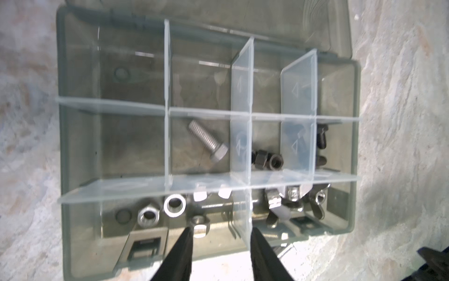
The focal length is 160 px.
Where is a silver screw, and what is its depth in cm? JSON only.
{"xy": [209, 143], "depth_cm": 18.0}
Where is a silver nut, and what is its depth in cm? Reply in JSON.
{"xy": [199, 223], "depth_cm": 16.9}
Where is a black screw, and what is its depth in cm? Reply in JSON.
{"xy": [322, 136], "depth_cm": 21.9}
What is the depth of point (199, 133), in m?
0.182
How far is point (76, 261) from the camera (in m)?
0.126
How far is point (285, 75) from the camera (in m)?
0.199
